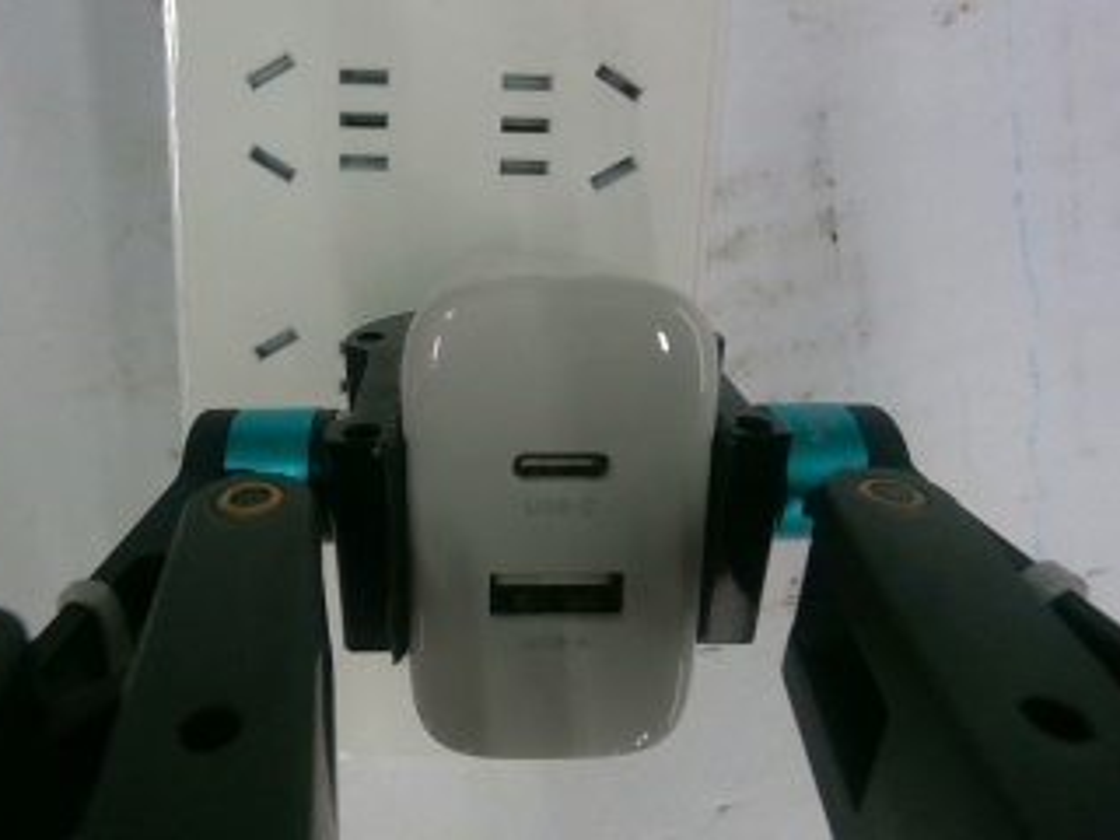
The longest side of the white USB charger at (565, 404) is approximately 0.058 m.
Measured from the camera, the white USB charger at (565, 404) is 0.083 m away.
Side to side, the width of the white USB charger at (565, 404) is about 0.033 m.
